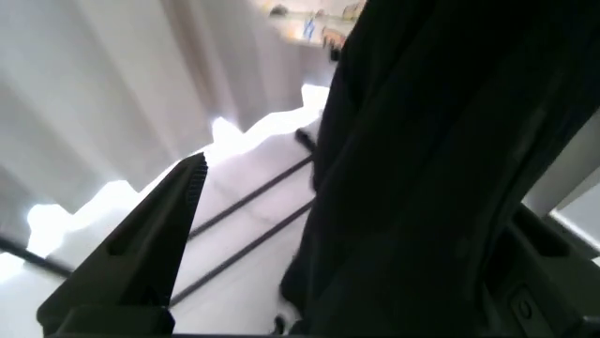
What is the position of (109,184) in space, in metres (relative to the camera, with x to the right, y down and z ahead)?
(-0.610, 0.039, 0.980)

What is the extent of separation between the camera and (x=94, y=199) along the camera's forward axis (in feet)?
3.15

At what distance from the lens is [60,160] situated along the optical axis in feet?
2.78

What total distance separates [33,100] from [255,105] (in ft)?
2.06

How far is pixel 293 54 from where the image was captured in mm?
1042

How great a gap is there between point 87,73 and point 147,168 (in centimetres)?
37.3

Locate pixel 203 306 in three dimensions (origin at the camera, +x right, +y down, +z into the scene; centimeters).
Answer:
(-24.5, 34.9, 79.2)

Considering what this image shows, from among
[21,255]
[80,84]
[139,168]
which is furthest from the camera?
[139,168]

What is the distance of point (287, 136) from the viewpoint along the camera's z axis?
1.12 meters

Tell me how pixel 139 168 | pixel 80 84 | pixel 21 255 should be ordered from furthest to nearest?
pixel 139 168 > pixel 80 84 > pixel 21 255

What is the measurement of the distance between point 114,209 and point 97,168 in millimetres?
137

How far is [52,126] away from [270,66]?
638 mm

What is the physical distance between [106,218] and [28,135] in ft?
0.99

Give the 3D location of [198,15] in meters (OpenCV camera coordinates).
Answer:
(-0.265, -0.416, 0.804)

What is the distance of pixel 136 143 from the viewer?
946 mm

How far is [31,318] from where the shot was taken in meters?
0.77

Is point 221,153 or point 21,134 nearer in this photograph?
point 21,134

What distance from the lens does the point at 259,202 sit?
3.201 feet

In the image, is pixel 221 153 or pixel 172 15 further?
pixel 221 153

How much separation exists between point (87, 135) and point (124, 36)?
0.30m

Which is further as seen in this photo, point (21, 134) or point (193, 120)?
point (193, 120)

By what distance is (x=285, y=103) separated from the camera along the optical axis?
1174 mm

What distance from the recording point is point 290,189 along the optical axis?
3.294 feet
